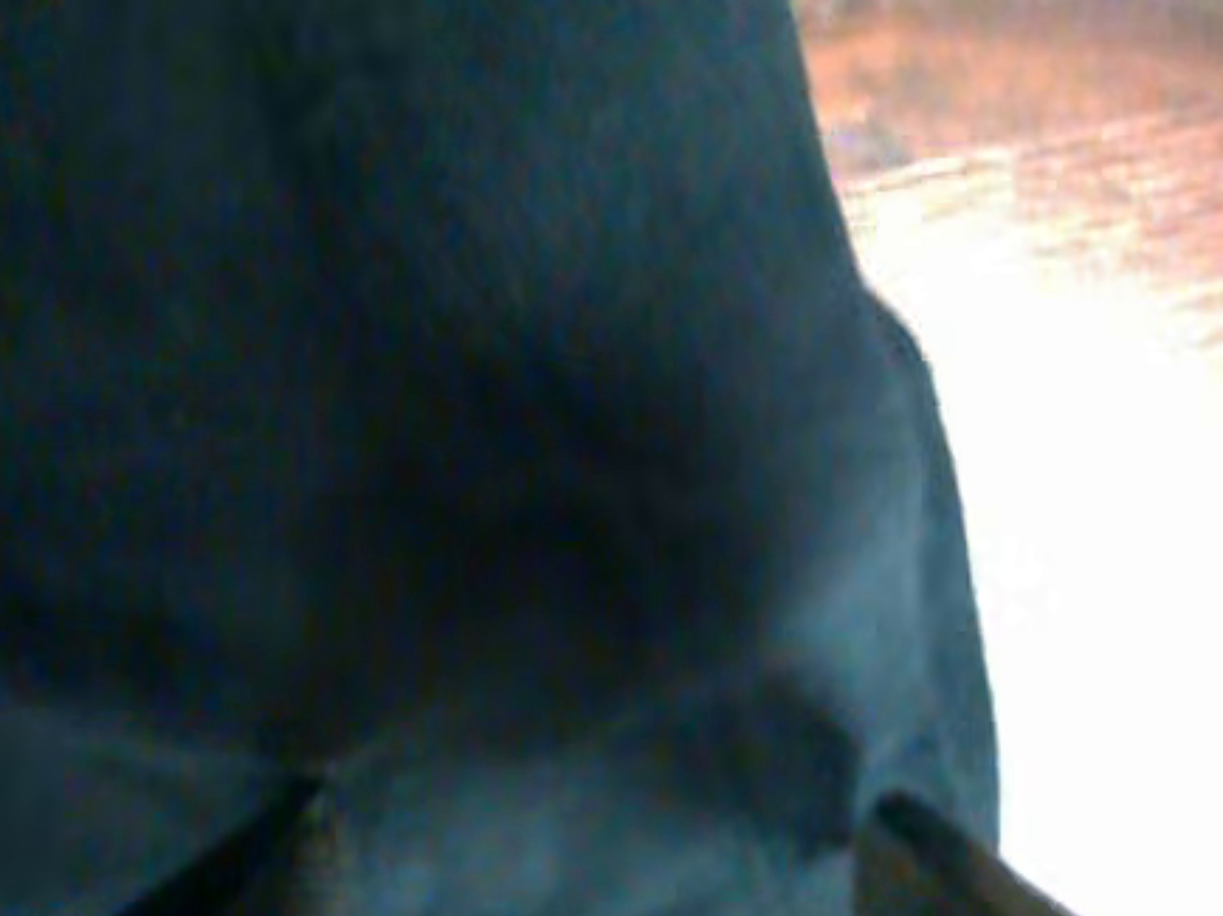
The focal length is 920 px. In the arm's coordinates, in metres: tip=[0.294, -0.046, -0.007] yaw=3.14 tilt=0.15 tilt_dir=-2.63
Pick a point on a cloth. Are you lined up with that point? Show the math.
Cloth: pixel (548, 565)
Going straight down, the gripper lands at: (590, 810)
Offset right in the image ≈ -0.004 m
Offset up in the image ≈ 0.028 m
Image right, in the arm's axes = (cos(yaw), sin(yaw)) = (cos(3.14), sin(3.14)) = (-1.000, 0.002)
Image up, in the arm's axes = (-sin(yaw), cos(yaw)) = (-0.002, -1.000)
Move = offset right × image right + offset up × image up = -0.004 × (-1.000, 0.002) + 0.028 × (-0.002, -1.000) = (0.004, -0.028) m
Target = tip + move = (0.294, -0.046) + (0.004, -0.028) = (0.298, -0.074) m
Length of the move = √(0.004² + (-0.028)²) = 0.028 m
Lined up (within 0.02 m)? 0.028 ≥ 0.02, so no
